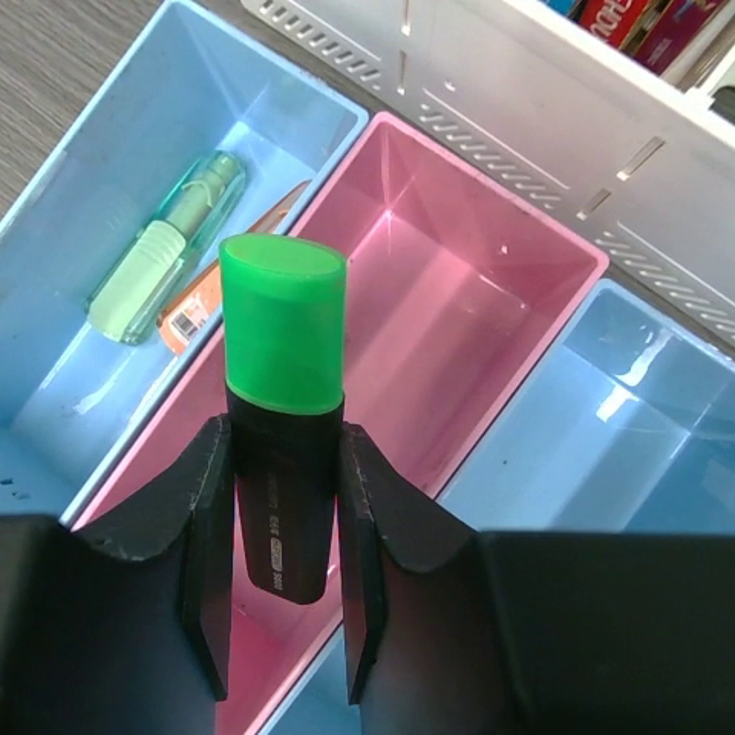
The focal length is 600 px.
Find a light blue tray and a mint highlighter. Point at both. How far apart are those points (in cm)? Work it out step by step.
Light blue tray: pixel (9, 406), depth ≈ 23.6 cm
Mint highlighter: pixel (280, 282), depth ≈ 10.5 cm
Gap in the image plane ≈ 11.6 cm
Depth gap = 23.6 − 10.5 = 13.1 cm
Total distance = √(gap in the image plane² + depth gap²) = √(11.6² + 13.1²) = 17.5 cm
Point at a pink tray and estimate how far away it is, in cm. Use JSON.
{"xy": [464, 282], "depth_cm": 22.6}
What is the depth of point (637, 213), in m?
0.185
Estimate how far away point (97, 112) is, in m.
0.179
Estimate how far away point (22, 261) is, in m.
0.192
